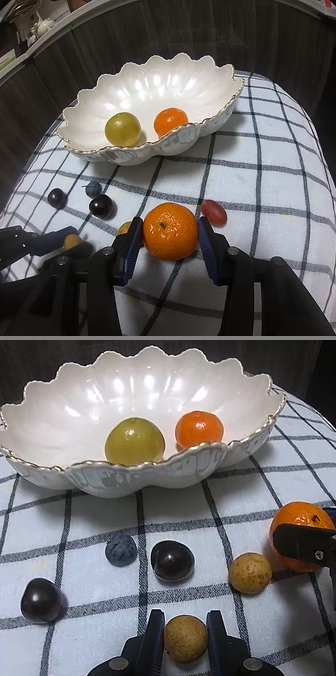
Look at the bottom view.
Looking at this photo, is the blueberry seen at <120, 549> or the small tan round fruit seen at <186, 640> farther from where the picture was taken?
I'd go with the blueberry.
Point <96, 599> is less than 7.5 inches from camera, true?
Yes
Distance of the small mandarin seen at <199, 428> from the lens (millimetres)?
Around 212 millimetres.
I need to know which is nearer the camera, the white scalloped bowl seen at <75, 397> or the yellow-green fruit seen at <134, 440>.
Looks like the yellow-green fruit.
